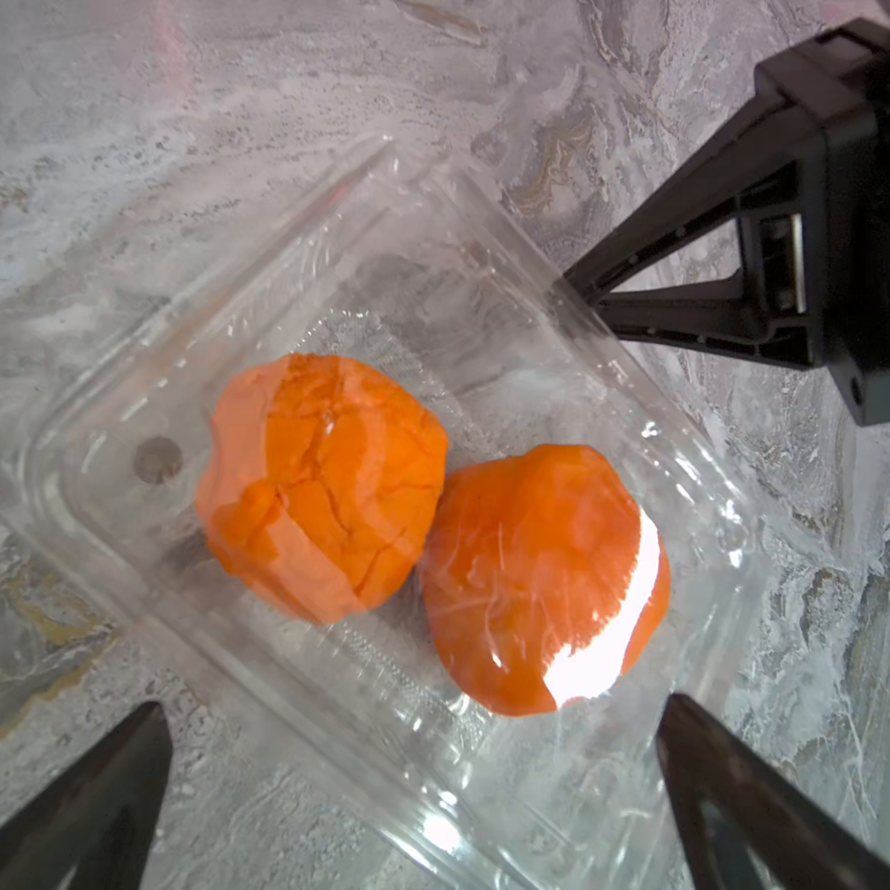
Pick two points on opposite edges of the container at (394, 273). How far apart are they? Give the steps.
Real size ≈ 21.7 cm
Edges: (261, 731), (641, 370)
Size in the image = √((641 - 261)² + (731 - 370)²) = 524 px
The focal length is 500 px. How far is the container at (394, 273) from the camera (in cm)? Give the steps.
Distance from the camera = focal length × real size / size in the image = 500 × 21.7 / 524 = 20.7 cm
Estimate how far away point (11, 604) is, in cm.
13.6
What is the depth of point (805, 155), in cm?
12.6
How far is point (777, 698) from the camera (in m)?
0.243
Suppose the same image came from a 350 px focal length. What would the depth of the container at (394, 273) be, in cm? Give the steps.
Distance from the camera = focal length × real size / size in the image = 350 × 21.7 / 524 = 14.5 cm
